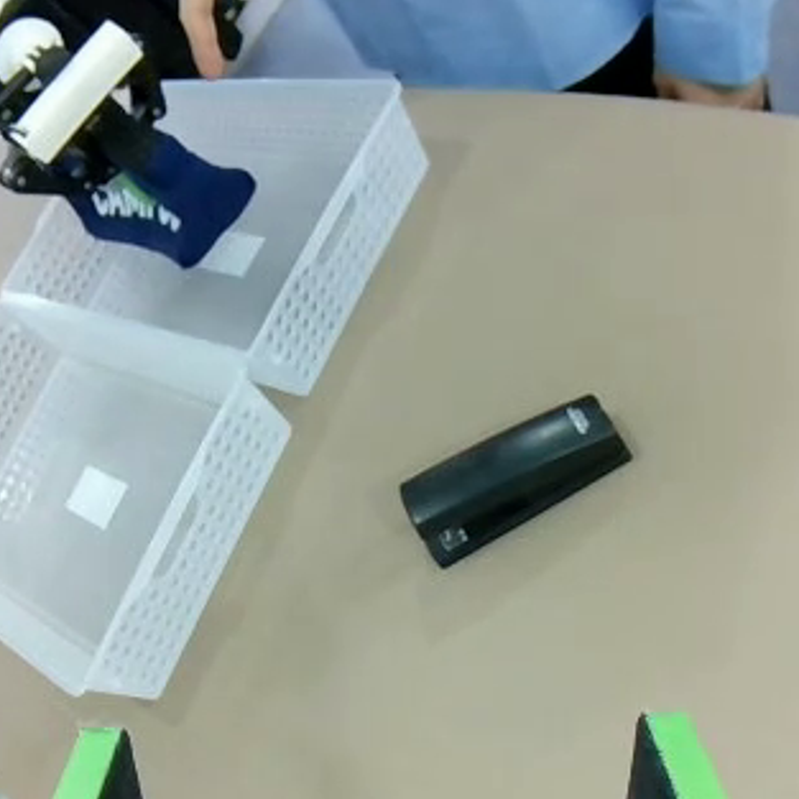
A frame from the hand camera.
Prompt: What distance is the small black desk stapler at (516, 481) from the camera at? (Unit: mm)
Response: roughly 457 mm

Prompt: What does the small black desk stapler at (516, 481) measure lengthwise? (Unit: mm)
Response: roughly 110 mm

